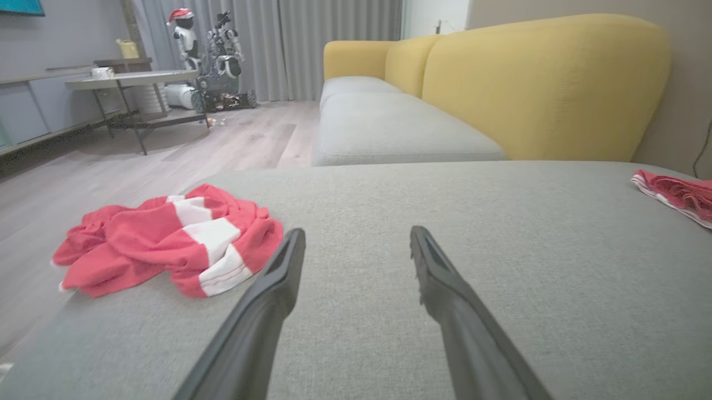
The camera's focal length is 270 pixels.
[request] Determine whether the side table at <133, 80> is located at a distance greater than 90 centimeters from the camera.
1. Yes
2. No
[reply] 1
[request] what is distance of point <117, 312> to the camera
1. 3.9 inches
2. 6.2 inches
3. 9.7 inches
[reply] 3
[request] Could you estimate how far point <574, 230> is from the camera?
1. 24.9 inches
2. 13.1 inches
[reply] 2
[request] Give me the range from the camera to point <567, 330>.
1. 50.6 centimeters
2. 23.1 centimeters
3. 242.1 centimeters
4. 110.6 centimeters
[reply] 2
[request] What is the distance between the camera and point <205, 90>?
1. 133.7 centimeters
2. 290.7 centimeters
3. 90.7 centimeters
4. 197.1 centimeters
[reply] 2
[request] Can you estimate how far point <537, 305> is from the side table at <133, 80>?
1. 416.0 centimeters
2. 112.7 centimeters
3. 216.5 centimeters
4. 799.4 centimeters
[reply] 3
